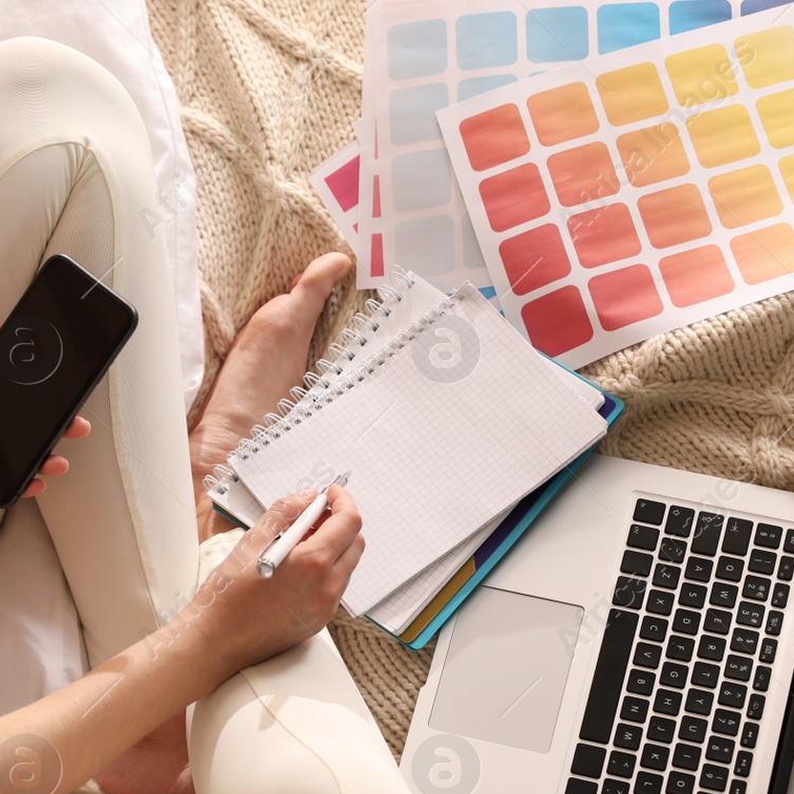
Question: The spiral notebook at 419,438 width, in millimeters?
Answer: 145 mm

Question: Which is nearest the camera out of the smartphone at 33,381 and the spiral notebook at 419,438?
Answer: the smartphone

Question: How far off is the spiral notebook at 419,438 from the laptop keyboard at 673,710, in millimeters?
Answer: 203 mm

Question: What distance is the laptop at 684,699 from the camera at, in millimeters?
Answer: 764 mm

